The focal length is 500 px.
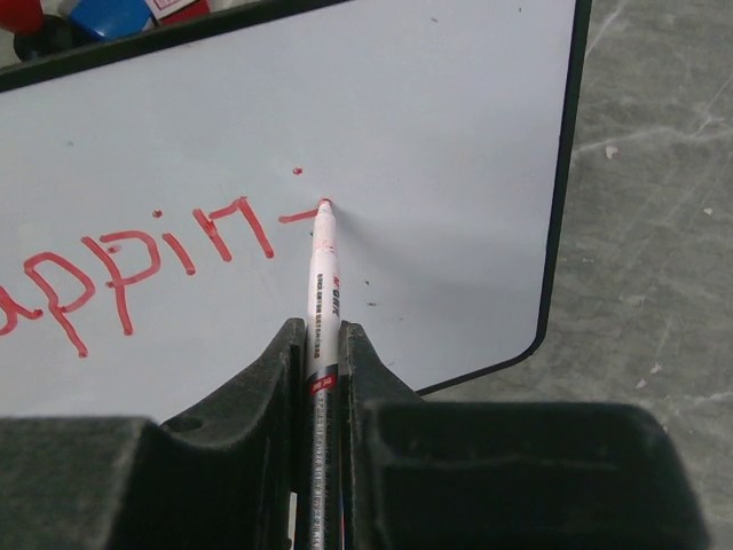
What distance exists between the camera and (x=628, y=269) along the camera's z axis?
1.096ft

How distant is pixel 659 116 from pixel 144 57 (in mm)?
352

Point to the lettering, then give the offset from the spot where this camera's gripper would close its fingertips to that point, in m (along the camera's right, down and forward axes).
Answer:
(60, 281), offset (-0.101, -0.016, 0.029)

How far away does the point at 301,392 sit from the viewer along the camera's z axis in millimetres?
125

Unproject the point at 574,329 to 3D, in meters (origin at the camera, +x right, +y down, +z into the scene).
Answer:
(0.133, 0.035, 0.324)

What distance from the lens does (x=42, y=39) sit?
1.003 ft

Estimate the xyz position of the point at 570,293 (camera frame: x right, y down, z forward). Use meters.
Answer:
(0.133, 0.012, 0.328)

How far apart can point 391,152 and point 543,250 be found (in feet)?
0.31

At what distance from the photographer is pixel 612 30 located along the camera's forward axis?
1.213 ft

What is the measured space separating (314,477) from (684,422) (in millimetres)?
303

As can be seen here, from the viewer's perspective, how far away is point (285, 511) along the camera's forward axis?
0.10 metres

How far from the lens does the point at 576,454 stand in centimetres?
3.4

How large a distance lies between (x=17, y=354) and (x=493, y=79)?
0.21m

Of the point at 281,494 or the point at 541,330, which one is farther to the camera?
the point at 541,330

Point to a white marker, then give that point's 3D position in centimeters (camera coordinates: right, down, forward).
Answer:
(322, 288), at (-1.4, 0.4, 15.4)

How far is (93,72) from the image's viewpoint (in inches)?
5.42

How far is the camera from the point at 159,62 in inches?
5.54

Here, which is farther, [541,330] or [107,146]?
[541,330]

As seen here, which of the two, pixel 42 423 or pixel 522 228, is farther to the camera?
pixel 522 228
